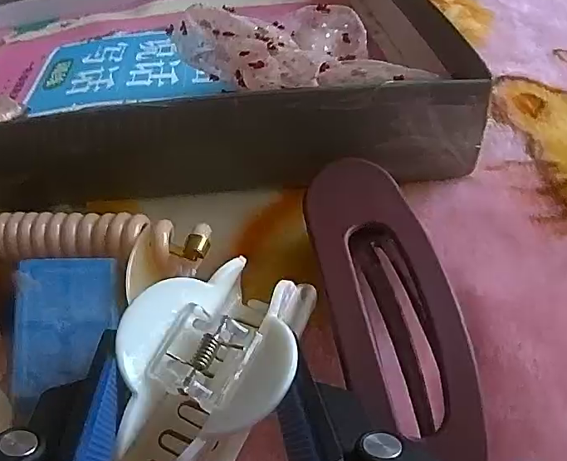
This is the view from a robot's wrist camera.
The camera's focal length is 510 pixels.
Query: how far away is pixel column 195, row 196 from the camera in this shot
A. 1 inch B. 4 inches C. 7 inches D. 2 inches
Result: C
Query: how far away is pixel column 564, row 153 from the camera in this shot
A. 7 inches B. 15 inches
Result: A
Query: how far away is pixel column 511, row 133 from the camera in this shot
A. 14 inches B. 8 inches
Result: B
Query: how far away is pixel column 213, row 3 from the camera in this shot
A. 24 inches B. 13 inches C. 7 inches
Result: B
